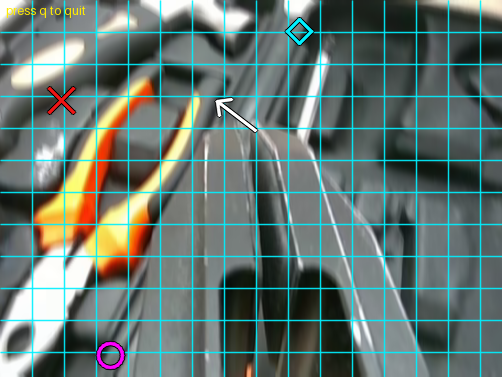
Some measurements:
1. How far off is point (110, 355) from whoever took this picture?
143 millimeters.
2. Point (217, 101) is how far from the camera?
197 millimeters.
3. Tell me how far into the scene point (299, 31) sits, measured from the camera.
216 millimeters.
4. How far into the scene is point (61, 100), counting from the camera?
199 millimeters.
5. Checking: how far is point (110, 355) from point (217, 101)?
113 millimeters.
